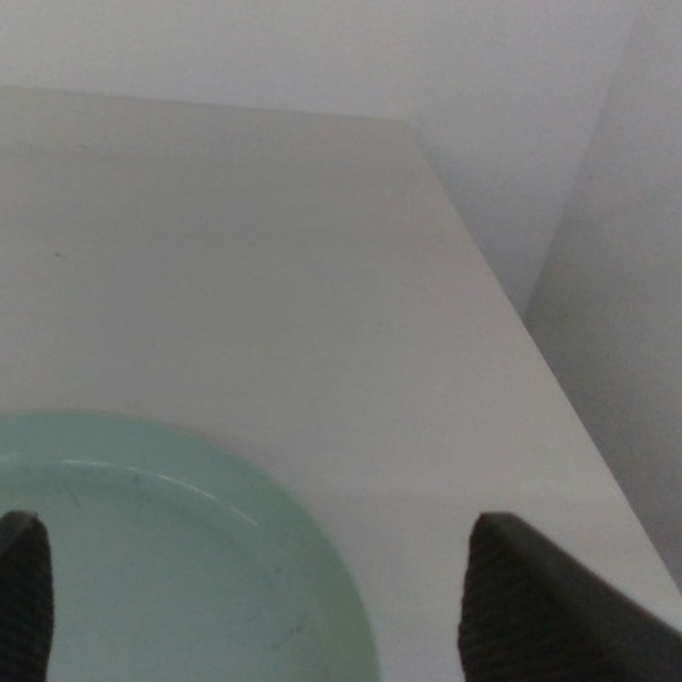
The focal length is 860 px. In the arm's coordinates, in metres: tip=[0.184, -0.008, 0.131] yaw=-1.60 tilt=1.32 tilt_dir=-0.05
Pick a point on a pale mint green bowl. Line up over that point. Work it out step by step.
Pale mint green bowl: at (133, 569)
Going straight down, the gripper lands: below the image
Error right in the image ≈ -0.022 m
Error up in the image ≈ 0.100 m
Image right, in the arm's axes = (cos(yaw), sin(yaw)) = (cos(-1.60), sin(-1.60)) = (-0.029, -1.000)
Image up, in the arm's axes = (-sin(yaw), cos(yaw)) = (1.000, -0.029)
Move = error right · image right + error up · image up = -0.022 · (-0.029, -1.000) + 0.100 · (1.000, -0.029) = (0.101, 0.019) m
Goal = tip + move = (0.184, -0.008) + (0.101, 0.019) = (0.285, 0.011) m
Length of the move = √(0.101² + 0.019²) = 0.103 m
Lined up to begin with (within 0.02 m)? 0.103 ≥ 0.02, so no
